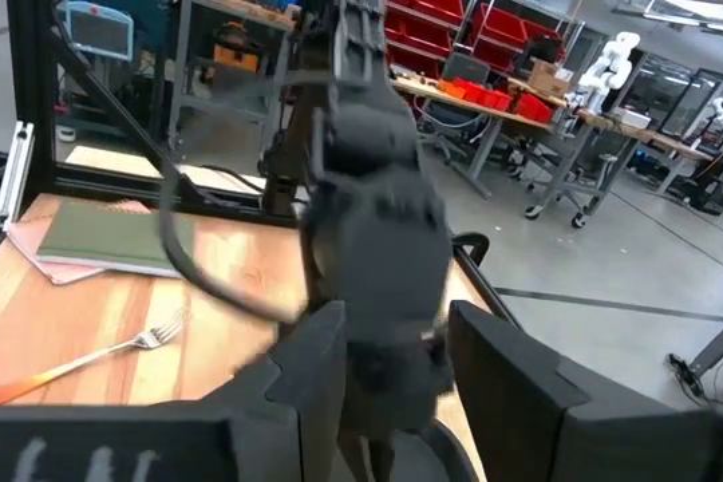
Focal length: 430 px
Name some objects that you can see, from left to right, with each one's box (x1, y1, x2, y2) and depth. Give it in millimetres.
pink notebook: [7, 201, 150, 285]; 539 mm
green notebook: [36, 202, 194, 277]; 561 mm
red storage bin: [384, 9, 406, 43]; 4138 mm
red storage bin: [387, 47, 440, 78]; 4260 mm
red storage bin: [403, 16, 451, 58]; 4210 mm
black office chair: [419, 54, 489, 159]; 4015 mm
red storage bin: [473, 4, 528, 50]; 4378 mm
red storage bin: [473, 40, 515, 74]; 4493 mm
red storage bin: [481, 90, 511, 111]; 3389 mm
wooden workbench: [509, 78, 711, 161]; 3314 mm
black office chair: [513, 35, 562, 79]; 4028 mm
red storage bin: [515, 94, 553, 123]; 3447 mm
red storage bin: [522, 20, 565, 60]; 4475 mm
cardboard box: [528, 59, 573, 96]; 3594 mm

